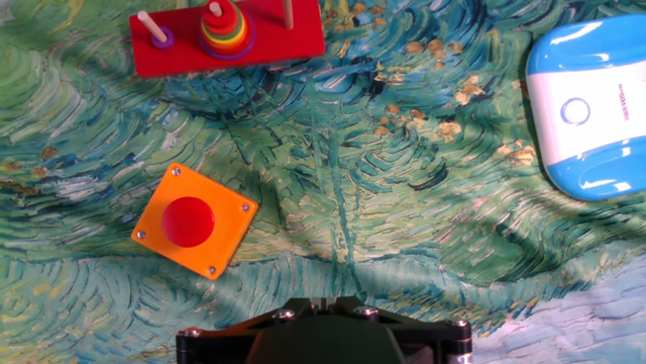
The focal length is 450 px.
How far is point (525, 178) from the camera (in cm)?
45.4
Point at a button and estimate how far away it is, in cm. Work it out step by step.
Location: (575, 110)
Edge pixels: (561, 111), (589, 111)
Size in the image = 589 − 561 = 28 px
Real size ≈ 2.6 cm
Depth = focal length × real size ÷ size in the image = 450 × 2.6 ÷ 28 = 41.8 cm
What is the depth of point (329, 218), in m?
0.445
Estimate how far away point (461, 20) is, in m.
0.459
